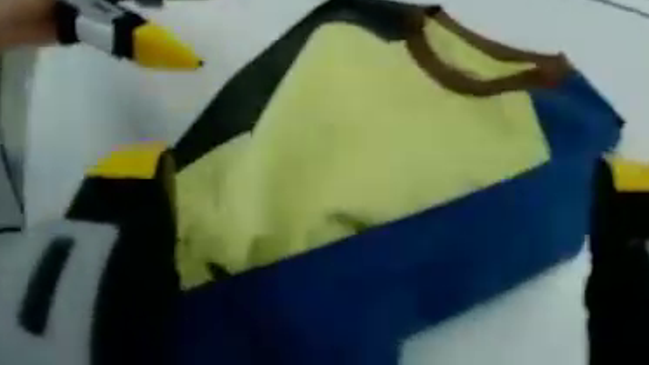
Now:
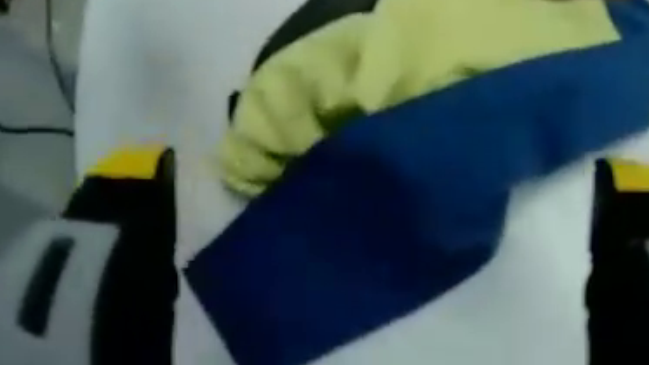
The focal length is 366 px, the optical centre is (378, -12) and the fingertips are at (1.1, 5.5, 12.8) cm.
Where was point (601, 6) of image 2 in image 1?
[529, 103]
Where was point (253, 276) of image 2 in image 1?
out of view
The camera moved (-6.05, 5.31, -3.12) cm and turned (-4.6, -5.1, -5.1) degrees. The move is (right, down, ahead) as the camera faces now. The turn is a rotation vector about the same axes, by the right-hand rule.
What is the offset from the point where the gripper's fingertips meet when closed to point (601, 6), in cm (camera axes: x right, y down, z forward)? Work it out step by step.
Same point in image 1: (529, 103)
Lens distortion: too large to triangulate
Estimated depth ≈ 24.7 cm
Right of the camera ≈ 17.4 cm
Down from the camera ≈ 1.4 cm
Offset = (right, down, depth) - fingertips = (17.4, 1.4, 24.7) - (1.1, 5.5, 12.8) = (16.3, -4.1, 11.9) cm
Between the fingers? no
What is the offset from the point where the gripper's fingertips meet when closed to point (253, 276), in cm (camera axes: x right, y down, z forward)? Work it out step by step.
Same point in image 1: out of view, so can't triangulate
Estimated depth ≈ 12.3 cm
Right of the camera ≈ -5.8 cm
Down from the camera ≈ 13.4 cm
Offset = (right, down, depth) - fingertips = (-5.8, 13.4, 12.3) - (1.1, 5.5, 12.8) = (-6.9, 7.9, -0.5) cm
Between the fingers? no
